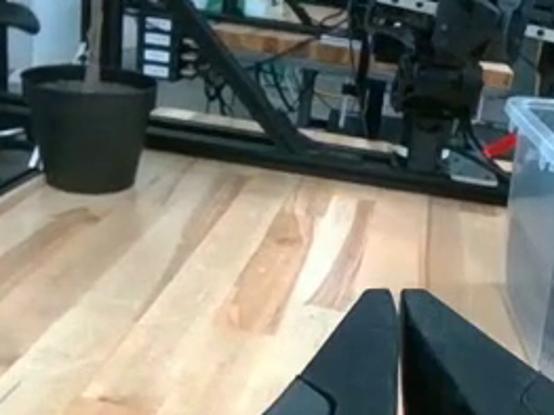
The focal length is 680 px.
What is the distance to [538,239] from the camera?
17.17 inches

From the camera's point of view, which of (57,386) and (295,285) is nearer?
(57,386)

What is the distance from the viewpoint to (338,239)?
1.964 feet

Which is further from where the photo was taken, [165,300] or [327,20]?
[327,20]

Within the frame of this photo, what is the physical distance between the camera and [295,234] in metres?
0.601

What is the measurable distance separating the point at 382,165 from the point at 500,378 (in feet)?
2.276

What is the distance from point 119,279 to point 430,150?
1.246ft

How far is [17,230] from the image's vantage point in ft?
1.828

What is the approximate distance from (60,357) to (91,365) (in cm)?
2.0

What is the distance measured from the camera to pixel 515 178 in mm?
501

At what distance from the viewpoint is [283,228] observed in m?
0.609

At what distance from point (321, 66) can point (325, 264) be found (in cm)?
132.6

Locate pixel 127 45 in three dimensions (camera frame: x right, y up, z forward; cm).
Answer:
(-14.8, 16.4, 70.7)

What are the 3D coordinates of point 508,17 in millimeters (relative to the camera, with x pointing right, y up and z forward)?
(188, 154, 537)

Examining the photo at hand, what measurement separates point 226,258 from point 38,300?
0.472 ft

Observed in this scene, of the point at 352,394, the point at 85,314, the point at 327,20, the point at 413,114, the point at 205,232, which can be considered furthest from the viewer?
the point at 327,20

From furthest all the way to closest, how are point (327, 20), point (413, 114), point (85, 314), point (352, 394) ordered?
point (327, 20) > point (413, 114) > point (85, 314) > point (352, 394)

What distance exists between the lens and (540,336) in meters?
0.430

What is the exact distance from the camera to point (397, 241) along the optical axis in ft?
1.982

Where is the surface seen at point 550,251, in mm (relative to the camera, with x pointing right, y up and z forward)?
(171, -27, 410)

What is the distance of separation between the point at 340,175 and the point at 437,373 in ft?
2.204

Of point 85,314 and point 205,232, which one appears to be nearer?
point 85,314

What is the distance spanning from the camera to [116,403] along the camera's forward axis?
37.5cm
